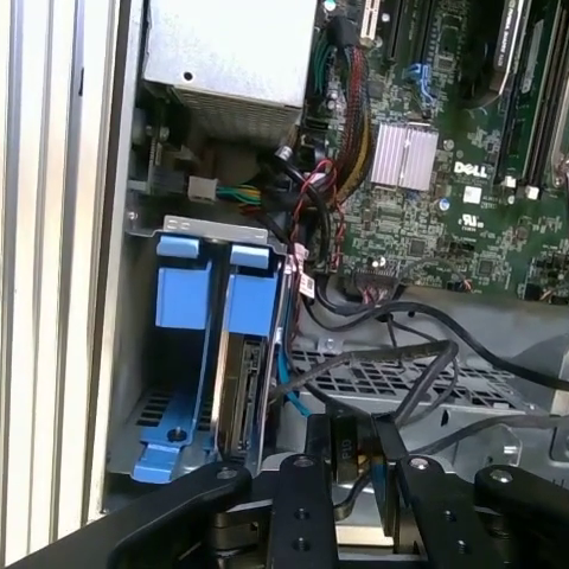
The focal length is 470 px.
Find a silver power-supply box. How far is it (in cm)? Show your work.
Location: (231, 58)
Endpoints: (145, 59), (306, 74)
Apparent span = √((306 − 145)² + (74 − 59)²) = 162 px
Physical span ≈ 6.2 cm
Depth = focal length × physical span ÷ apparent span = 470 × 6.2 ÷ 162 = 18.0 cm
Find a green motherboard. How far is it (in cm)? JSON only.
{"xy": [502, 224], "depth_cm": 36.8}
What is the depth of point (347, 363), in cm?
35.3
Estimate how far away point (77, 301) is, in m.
0.349
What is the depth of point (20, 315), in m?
0.343
